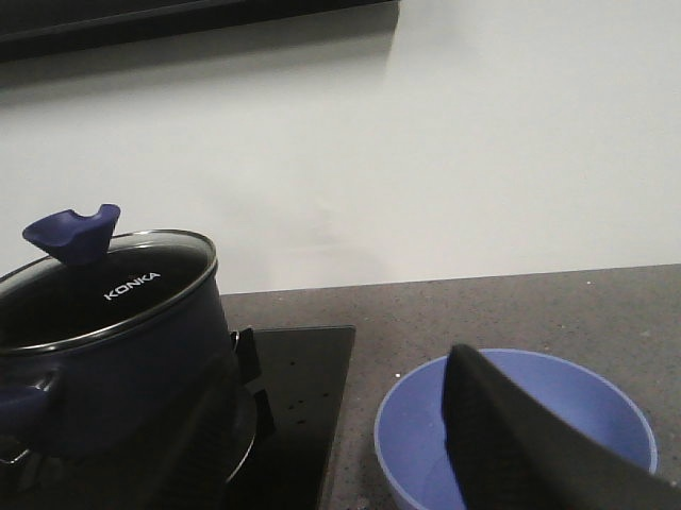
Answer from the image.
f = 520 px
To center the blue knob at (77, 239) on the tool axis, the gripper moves 17 cm to the left and 4 cm down.
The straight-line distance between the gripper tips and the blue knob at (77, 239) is 28 cm.
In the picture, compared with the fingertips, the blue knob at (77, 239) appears higher.
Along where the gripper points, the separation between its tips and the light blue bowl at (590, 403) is 17 cm.
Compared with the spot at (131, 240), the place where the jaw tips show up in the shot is lower.
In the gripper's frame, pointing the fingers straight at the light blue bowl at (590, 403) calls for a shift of 15 cm to the right and 14 cm down.
